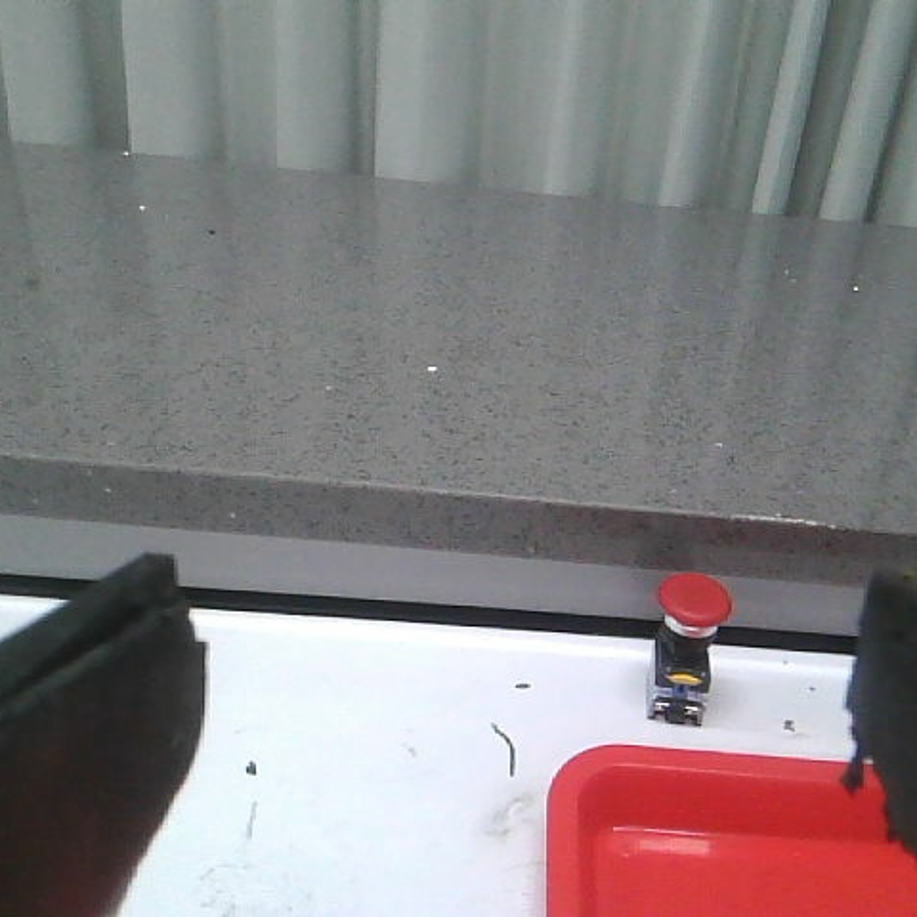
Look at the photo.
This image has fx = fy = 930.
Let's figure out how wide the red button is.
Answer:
That'd be about 0.037 meters.
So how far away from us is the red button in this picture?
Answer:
The red button sits about 0.484 meters away.
